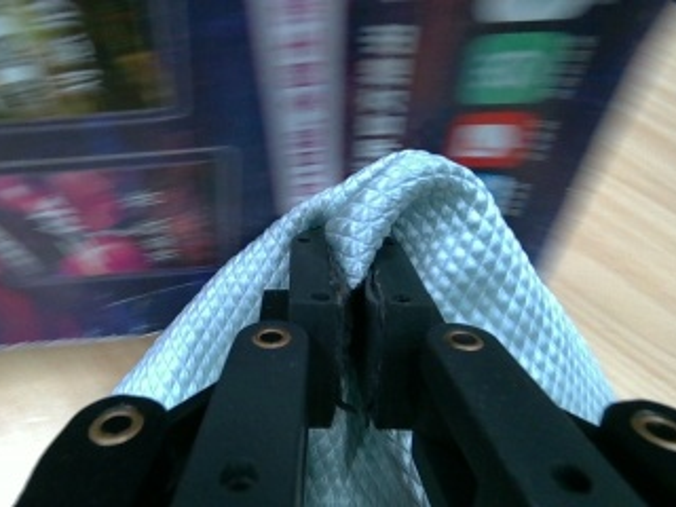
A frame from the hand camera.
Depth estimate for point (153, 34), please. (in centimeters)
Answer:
9.2 cm
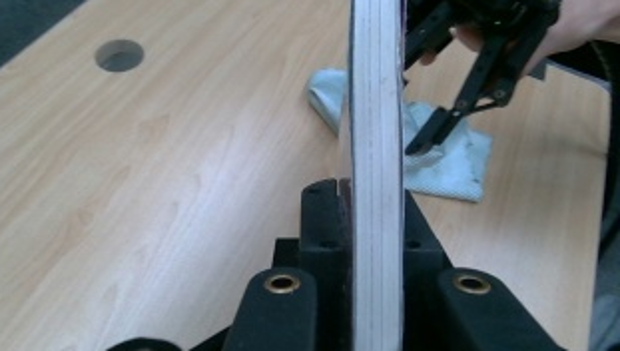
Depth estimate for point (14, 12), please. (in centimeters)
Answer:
137.6 cm
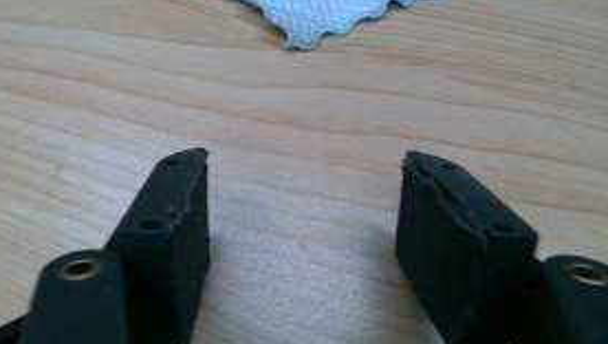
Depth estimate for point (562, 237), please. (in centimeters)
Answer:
11.5 cm
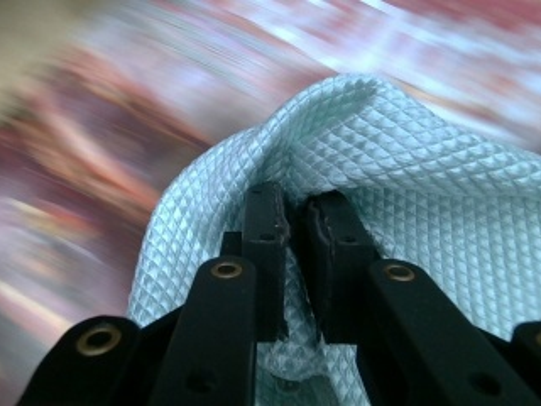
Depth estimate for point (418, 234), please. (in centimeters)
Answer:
10.3 cm
